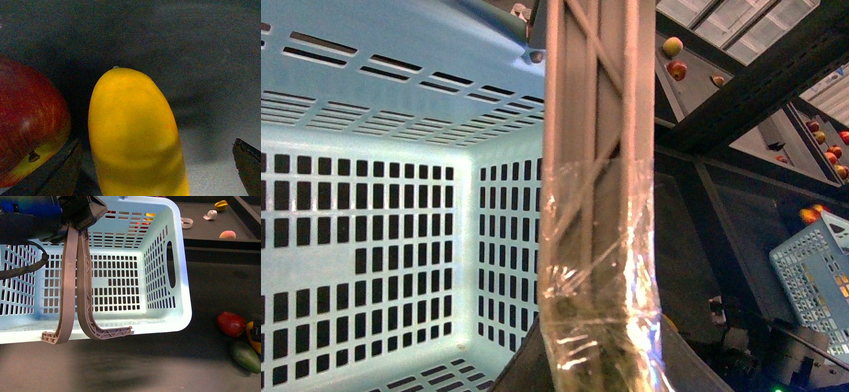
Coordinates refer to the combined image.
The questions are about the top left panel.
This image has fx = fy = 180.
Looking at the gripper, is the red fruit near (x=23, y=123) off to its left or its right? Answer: Left.
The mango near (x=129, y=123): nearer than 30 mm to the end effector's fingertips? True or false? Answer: True.
